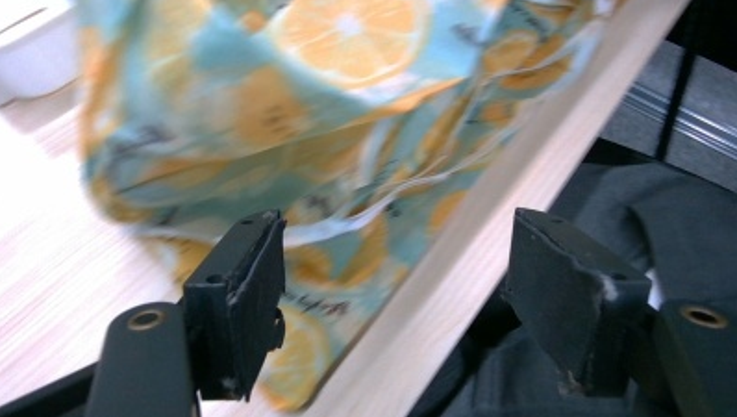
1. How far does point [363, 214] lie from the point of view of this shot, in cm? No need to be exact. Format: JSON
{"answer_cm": 16}
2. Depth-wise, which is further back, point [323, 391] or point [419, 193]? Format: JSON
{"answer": "point [419, 193]"}
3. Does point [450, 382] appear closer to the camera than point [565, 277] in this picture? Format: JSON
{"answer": false}
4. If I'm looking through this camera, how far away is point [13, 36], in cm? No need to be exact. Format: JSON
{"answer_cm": 19}
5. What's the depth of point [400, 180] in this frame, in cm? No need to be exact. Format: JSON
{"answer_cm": 18}
